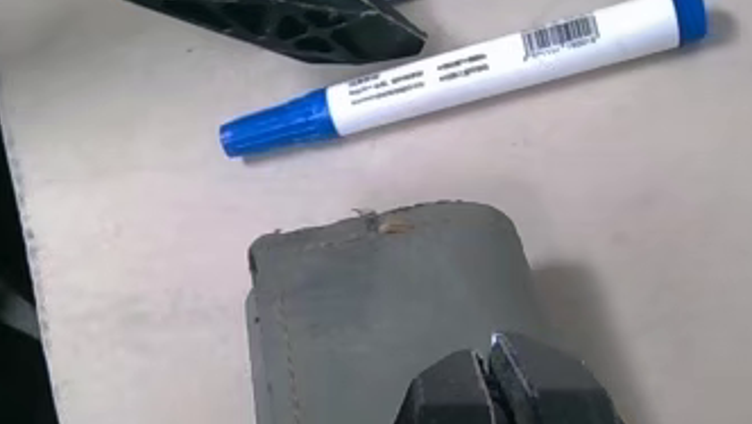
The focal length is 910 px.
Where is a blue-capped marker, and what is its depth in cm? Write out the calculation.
Location: (653, 23)
Edges: (223, 140), (706, 9)
Size in pixels = √((706 − 223)² + (140 − 9)²) = 500 px
True size ≈ 12.2 cm
Depth = focal length × true size / size in pixels = 910 × 12.2 / 500 = 22.2 cm
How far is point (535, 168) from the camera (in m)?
0.213
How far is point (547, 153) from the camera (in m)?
0.215
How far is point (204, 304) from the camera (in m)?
0.226
